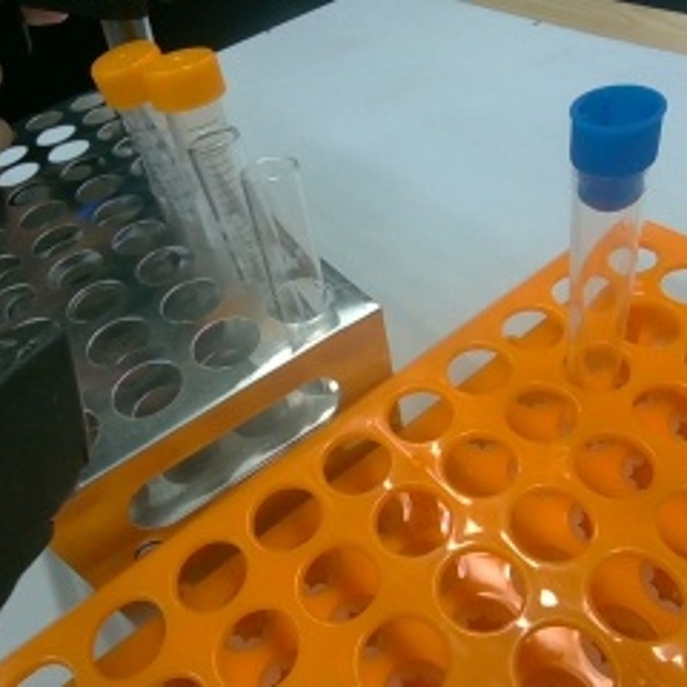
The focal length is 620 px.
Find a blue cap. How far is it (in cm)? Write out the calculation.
Location: (616, 113)
Edges: (618, 87), (618, 207)
Span in the image = 207 - 87 = 120 px
Physical span ≈ 2.2 cm
Distance from the camera = focal length × physical span / span in the image = 620 × 2.2 / 120 = 11.4 cm
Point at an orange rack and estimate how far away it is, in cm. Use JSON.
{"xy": [496, 536], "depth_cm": 14.2}
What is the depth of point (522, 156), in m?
0.339
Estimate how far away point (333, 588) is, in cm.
14.7
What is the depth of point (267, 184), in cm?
14.9
